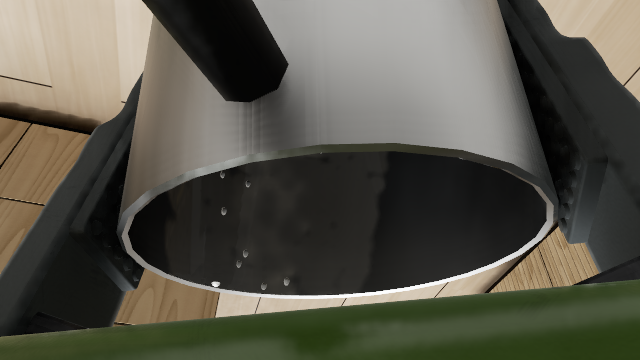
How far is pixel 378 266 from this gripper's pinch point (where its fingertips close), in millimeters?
67

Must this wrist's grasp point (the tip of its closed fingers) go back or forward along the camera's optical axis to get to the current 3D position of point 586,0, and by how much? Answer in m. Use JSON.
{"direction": "forward", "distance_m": 0.933}

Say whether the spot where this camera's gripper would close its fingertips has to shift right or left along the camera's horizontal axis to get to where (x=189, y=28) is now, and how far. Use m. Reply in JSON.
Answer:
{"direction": "left", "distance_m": 0.019}

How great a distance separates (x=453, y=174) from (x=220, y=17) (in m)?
0.099

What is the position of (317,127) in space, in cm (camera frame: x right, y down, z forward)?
(0.0, -0.7, 6.4)

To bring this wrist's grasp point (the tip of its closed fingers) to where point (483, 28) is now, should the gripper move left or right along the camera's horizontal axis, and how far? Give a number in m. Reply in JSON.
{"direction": "right", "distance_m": 0.027}

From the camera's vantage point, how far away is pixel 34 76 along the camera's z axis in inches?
49.85

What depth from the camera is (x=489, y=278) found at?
1.952 meters

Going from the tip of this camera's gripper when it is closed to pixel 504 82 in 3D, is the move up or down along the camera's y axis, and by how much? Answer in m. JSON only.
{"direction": "down", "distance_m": 0.021}

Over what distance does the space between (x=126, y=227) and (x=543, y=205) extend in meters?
0.081

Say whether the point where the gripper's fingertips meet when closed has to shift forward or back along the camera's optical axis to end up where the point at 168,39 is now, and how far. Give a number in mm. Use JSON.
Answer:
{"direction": "back", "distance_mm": 54}

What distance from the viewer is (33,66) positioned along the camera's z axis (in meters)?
1.243

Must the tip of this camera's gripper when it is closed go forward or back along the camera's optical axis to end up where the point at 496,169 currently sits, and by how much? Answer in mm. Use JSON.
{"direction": "back", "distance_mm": 21}

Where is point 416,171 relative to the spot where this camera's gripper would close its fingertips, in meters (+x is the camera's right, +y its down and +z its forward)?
(0.028, 0.035, 0.008)

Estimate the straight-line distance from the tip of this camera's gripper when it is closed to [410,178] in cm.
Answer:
4.7

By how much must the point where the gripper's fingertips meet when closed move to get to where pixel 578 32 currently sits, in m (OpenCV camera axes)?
(0.636, -0.327, 0.991)

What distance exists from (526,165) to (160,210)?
8.5 centimetres

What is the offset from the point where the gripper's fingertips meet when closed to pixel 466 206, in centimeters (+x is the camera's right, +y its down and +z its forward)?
(3.9, 4.6, -1.1)

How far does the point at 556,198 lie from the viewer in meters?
0.082

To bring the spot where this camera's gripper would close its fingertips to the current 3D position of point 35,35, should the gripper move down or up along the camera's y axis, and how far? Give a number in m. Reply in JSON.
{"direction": "up", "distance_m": 0.333}
